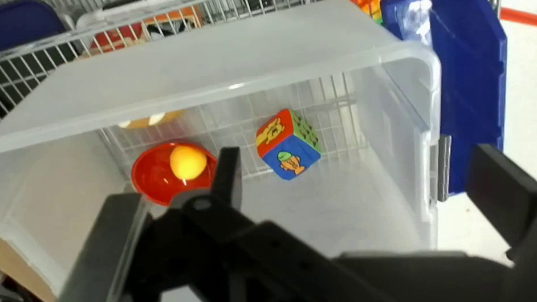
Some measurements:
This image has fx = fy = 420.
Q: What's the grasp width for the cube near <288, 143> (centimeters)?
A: 10.0 centimetres.
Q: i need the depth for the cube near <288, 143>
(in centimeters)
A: 68.3 centimetres.
